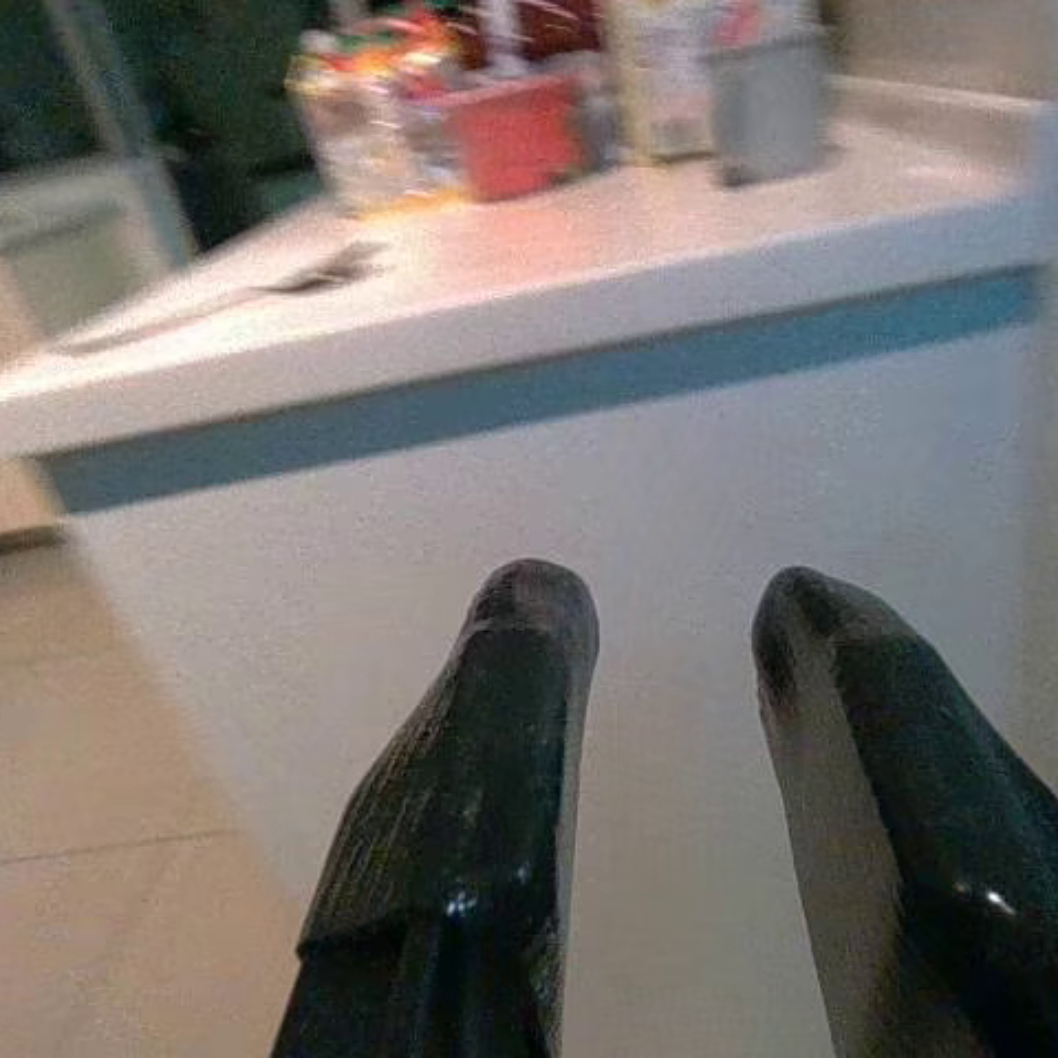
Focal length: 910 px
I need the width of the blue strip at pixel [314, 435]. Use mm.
28 millimetres
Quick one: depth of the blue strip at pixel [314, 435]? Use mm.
457 millimetres
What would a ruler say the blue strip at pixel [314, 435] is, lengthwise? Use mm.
500 millimetres
